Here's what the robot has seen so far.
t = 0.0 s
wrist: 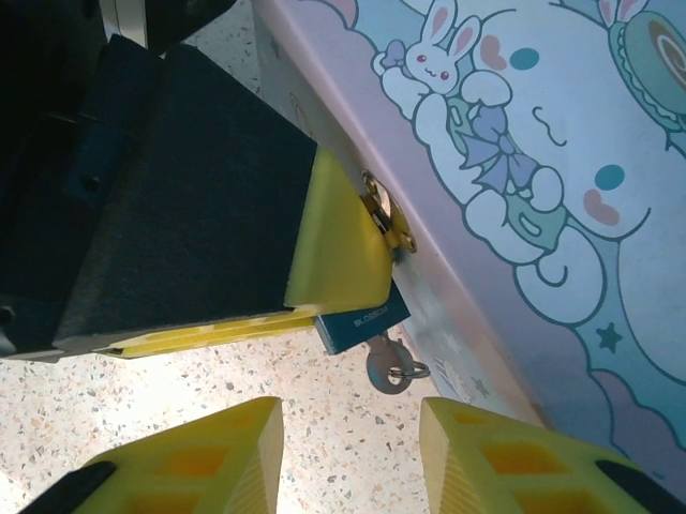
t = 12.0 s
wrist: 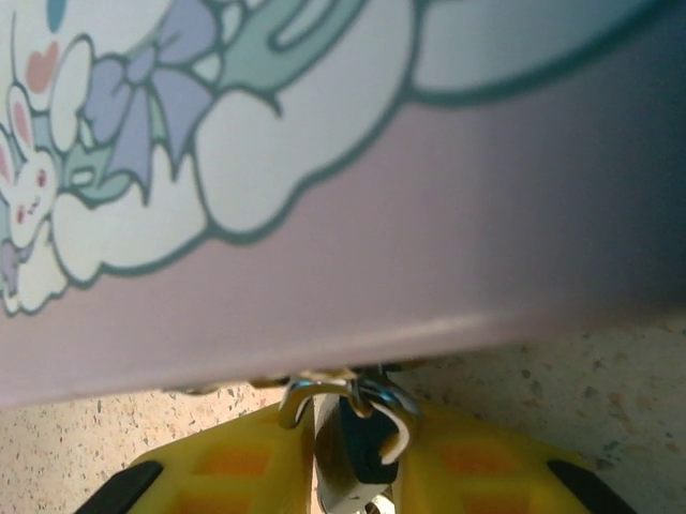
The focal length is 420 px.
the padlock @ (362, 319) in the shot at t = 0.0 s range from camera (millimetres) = 107
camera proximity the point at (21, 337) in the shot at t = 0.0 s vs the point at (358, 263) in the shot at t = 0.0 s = point at (21, 337) in the shot at t = 0.0 s
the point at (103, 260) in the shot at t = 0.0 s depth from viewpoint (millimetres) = 66
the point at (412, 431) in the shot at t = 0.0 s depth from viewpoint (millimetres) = 186
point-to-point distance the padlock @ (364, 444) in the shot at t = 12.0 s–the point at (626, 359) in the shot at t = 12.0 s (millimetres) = 50
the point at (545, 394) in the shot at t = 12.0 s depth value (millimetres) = 83
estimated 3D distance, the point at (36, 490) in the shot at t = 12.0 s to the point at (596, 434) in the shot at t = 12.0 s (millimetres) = 256
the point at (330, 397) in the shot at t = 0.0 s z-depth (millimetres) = 191
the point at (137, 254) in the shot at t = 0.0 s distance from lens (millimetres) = 68
